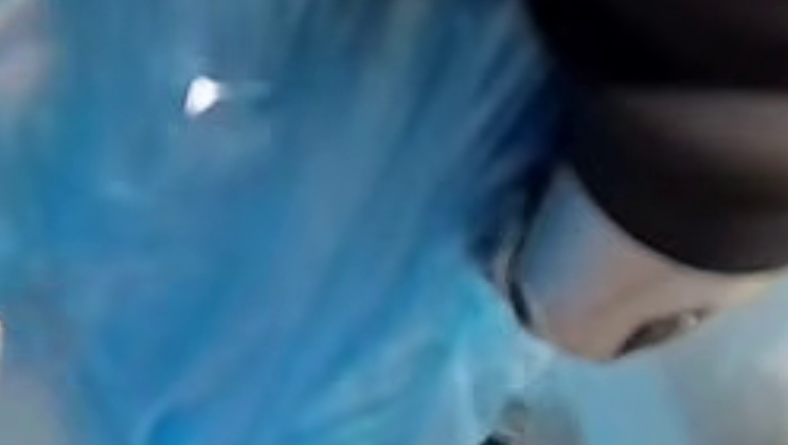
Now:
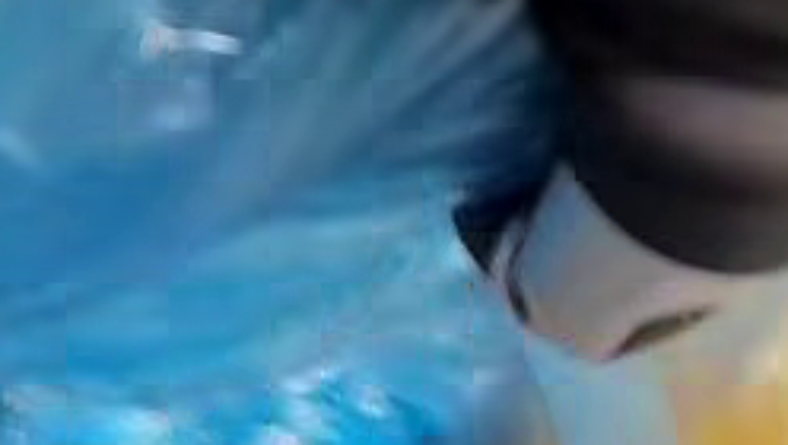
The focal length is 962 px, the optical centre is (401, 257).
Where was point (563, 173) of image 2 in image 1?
on the gripper
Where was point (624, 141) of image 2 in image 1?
on the gripper
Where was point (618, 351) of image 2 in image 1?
on the gripper
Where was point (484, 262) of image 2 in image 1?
on the gripper
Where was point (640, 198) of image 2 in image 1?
on the gripper
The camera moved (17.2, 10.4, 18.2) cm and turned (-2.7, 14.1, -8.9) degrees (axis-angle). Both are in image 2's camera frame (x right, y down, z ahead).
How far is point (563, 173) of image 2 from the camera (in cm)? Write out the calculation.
Same point in image 1: it moves with the camera, so can't triangulate
Depth ~ 9.3 cm
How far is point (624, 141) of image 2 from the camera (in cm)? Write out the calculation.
Same point in image 1: it moves with the camera, so can't triangulate
Depth ~ 8.5 cm
